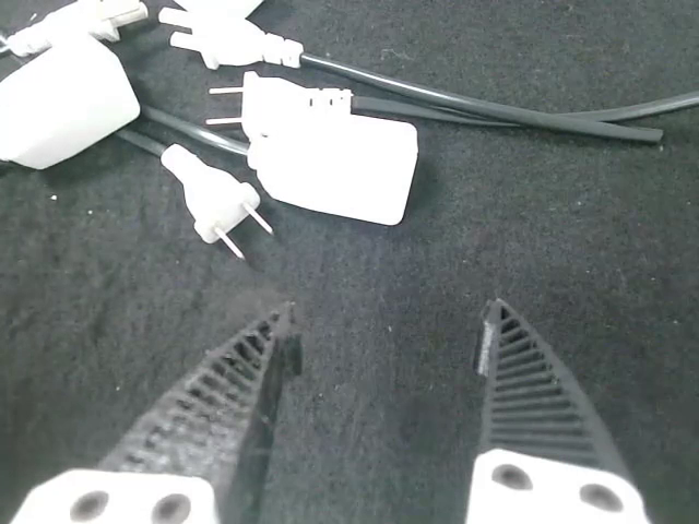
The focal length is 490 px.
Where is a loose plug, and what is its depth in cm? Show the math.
Pixel: (210, 201)
Endpoints: (195, 231), (227, 173)
Span in pixels = √((227 - 195)² + (231 - 173)²) = 66 px
Real span ≈ 2.3 cm
Depth = focal length · real span / span in pixels = 490 · 2.3 / 66 = 17.1 cm
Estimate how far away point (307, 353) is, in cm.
16.4
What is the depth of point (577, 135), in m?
0.174
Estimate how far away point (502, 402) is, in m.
0.096
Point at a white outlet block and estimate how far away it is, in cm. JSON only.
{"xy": [340, 164], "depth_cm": 16.3}
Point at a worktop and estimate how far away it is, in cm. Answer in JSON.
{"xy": [568, 241], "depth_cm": 16.4}
